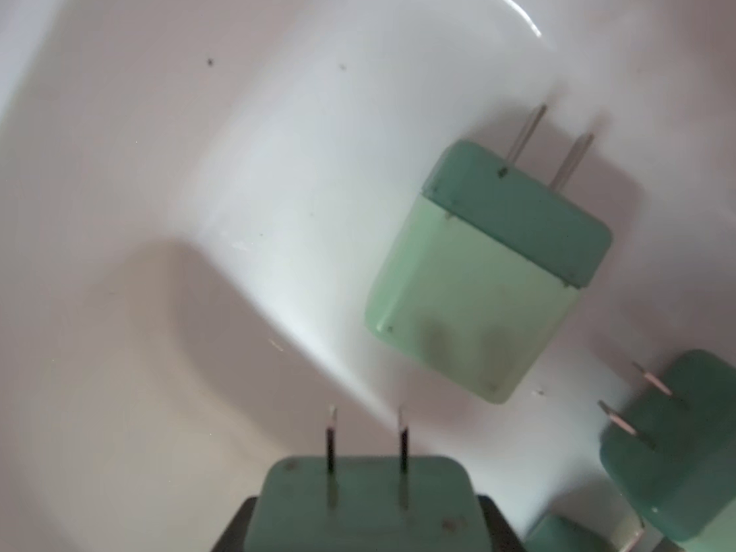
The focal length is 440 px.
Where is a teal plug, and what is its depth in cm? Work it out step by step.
Pixel: (498, 252)
Edge pixels: (419, 196), (578, 292)
Span in the image = √((578 − 419)² + (292 − 196)²) = 186 px
Actual span ≈ 4.0 cm
Depth = focal length × actual span / span in the image = 440 × 4.0 / 186 = 9.5 cm
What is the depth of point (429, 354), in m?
0.105
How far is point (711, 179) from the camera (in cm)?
11.8
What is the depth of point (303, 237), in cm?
12.6
